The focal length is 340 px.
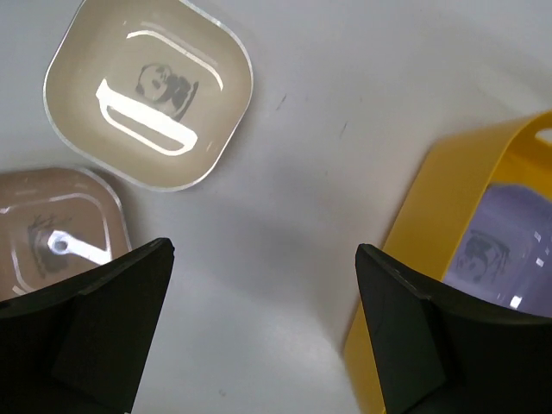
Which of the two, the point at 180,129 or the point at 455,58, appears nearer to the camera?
the point at 180,129

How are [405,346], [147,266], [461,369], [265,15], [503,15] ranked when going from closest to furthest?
1. [461,369]
2. [405,346]
3. [147,266]
4. [265,15]
5. [503,15]

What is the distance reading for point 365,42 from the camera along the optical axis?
0.312m

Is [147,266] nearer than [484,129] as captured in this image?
Yes

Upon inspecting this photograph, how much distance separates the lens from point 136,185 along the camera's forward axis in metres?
0.296

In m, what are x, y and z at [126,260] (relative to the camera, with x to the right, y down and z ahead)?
(-0.050, 0.017, 0.114)

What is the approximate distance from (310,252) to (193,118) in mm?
169

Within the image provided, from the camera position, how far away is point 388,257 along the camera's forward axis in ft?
0.397

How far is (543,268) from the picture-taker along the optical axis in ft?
1.117

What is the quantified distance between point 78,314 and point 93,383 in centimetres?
2.2

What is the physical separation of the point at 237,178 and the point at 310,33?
5.82 inches

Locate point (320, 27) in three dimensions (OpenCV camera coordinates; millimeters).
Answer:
(40, -166, 305)

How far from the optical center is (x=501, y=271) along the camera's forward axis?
332 millimetres

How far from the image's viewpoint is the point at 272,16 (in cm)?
29.8

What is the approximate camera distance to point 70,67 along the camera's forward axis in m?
0.272

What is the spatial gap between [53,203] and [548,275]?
0.479 meters

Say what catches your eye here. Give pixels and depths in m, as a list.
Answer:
- bin [430,197]: 0.283 m

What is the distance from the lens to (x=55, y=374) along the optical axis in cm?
7.3
